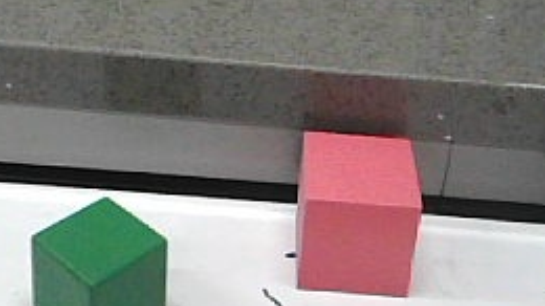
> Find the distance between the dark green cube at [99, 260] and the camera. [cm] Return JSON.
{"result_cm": 48.1}
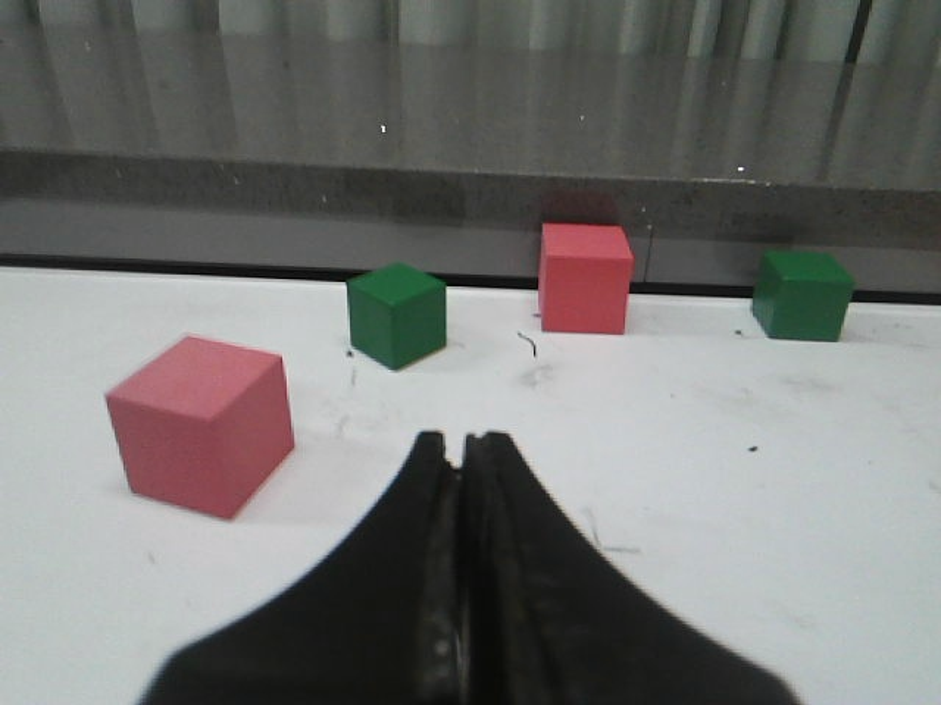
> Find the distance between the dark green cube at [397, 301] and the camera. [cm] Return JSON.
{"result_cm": 44.7}
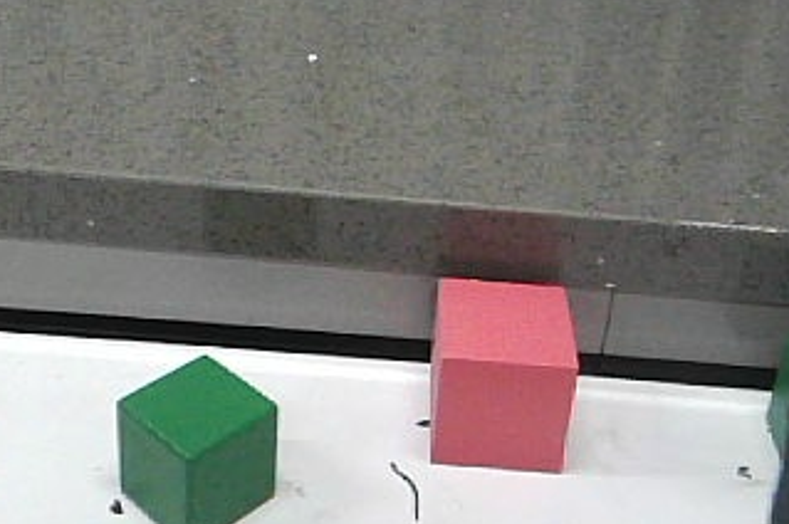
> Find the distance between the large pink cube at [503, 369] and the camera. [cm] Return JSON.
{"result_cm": 51.4}
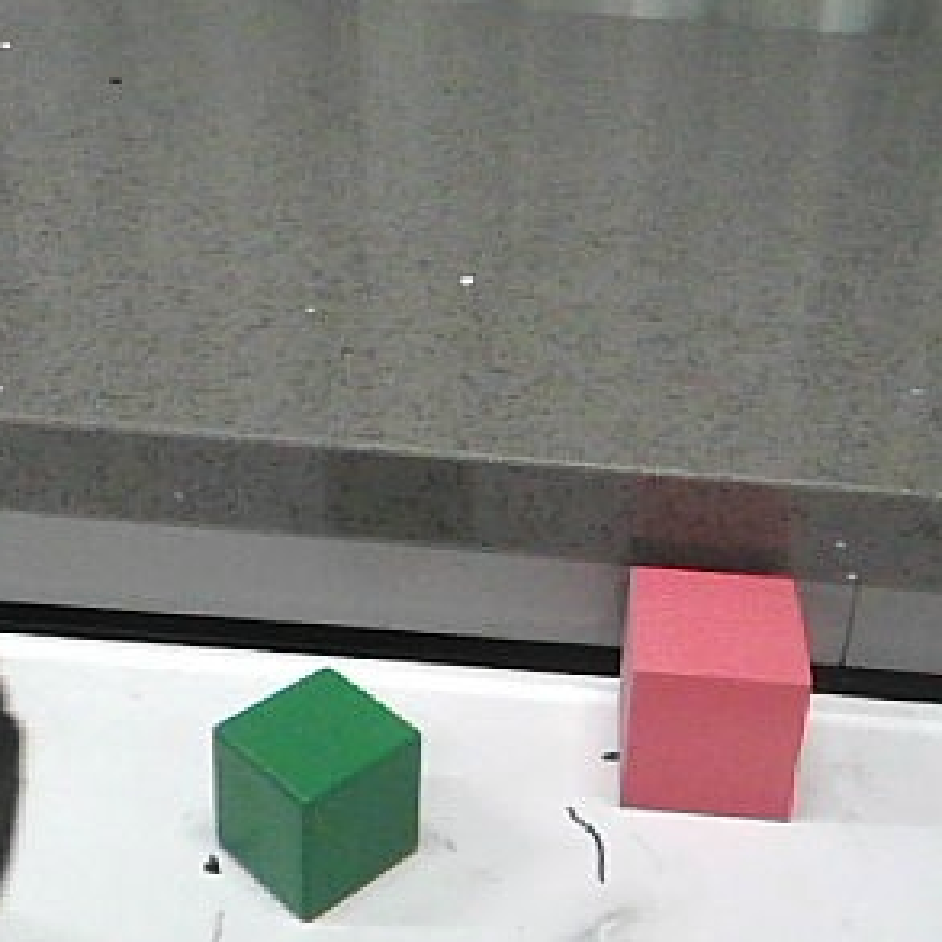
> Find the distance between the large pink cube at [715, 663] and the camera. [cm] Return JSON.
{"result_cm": 52.1}
